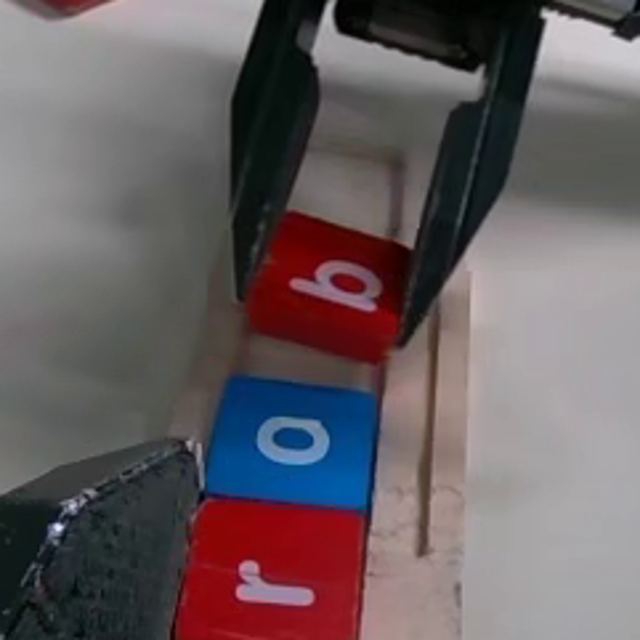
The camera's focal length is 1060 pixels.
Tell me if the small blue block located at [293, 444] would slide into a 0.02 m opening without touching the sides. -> No.
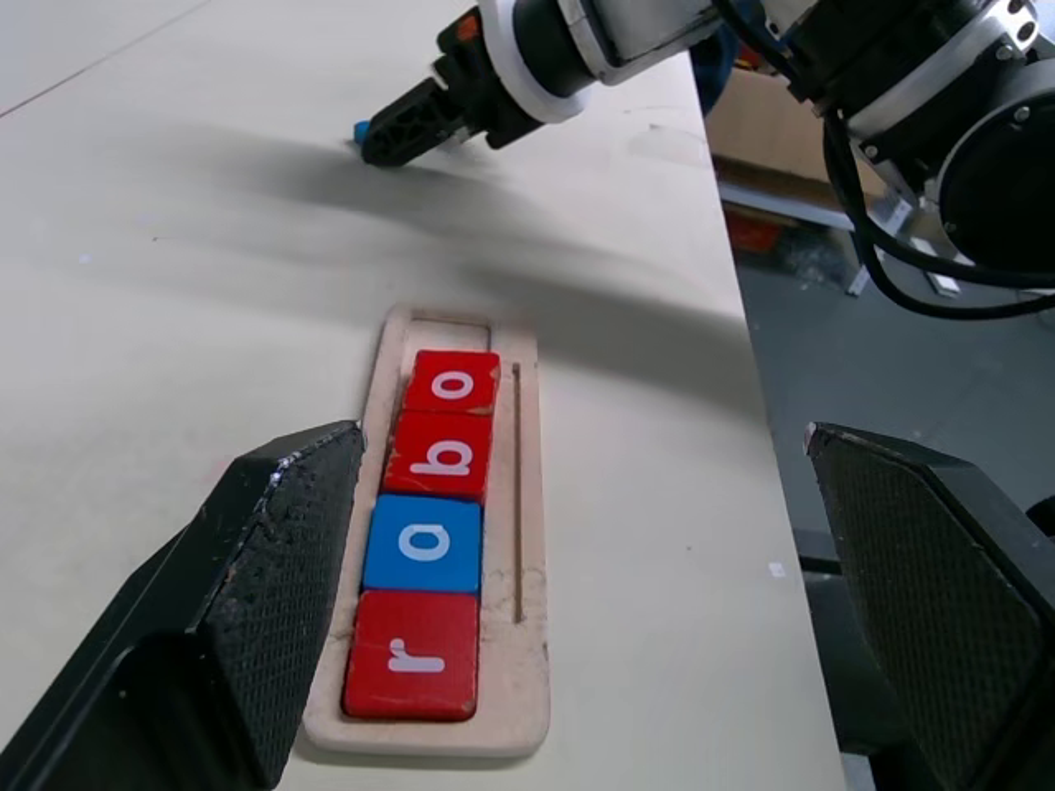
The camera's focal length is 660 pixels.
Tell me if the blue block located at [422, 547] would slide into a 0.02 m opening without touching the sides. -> No.
